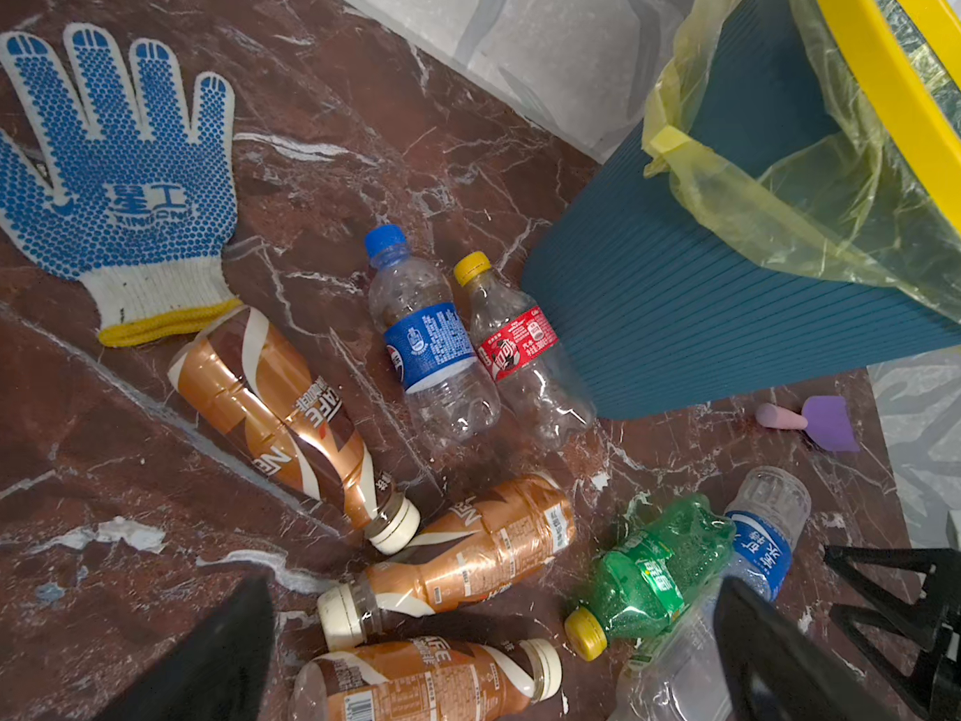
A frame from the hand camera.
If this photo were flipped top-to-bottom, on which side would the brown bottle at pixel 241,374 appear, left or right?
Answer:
Left.
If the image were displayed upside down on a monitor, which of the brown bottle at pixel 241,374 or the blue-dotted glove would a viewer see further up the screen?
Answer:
The brown bottle.
